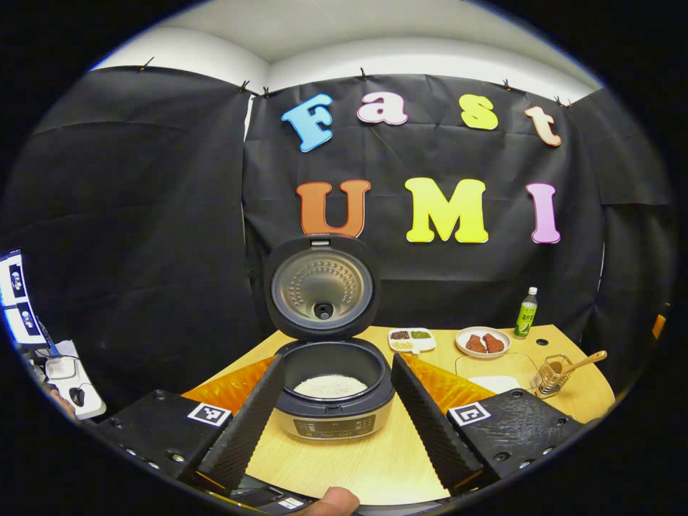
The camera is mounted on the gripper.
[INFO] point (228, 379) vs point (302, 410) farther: Point (302, 410)
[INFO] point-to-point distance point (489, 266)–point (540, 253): 11.1 in
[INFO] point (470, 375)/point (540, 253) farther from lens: Point (540, 253)
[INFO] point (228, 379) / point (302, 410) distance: 8.5 in
